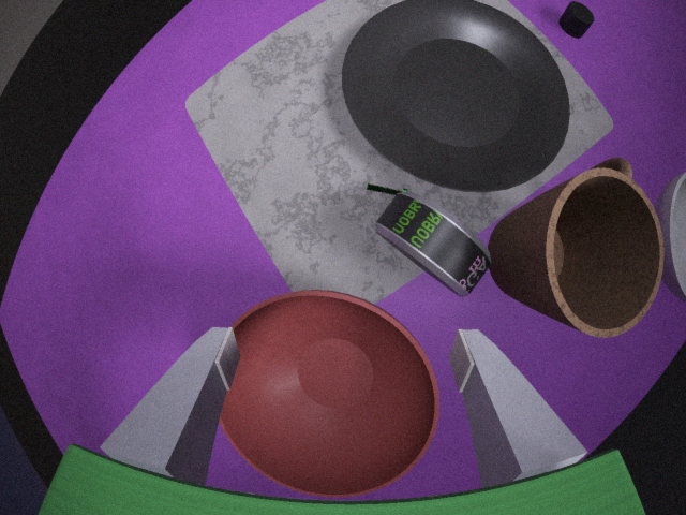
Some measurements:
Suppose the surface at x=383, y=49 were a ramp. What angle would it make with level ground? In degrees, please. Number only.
27
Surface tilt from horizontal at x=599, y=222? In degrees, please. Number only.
87
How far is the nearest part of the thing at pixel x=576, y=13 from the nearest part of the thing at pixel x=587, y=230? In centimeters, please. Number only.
19.2
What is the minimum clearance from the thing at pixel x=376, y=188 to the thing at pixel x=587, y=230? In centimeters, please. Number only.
8.0
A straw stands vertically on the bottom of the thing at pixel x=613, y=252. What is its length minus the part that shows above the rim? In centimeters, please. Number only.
12.0
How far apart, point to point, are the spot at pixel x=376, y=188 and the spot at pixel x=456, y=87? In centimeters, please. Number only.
12.7
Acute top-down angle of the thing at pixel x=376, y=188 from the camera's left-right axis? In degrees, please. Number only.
13
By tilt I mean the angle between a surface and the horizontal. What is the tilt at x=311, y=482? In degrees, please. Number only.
83
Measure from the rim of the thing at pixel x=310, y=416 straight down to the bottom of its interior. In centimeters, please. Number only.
7.1
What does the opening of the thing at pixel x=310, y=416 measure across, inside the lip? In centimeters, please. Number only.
16.2
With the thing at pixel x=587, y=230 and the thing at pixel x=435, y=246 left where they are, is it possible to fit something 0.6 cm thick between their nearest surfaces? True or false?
true
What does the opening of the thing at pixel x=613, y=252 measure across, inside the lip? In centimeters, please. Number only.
8.4
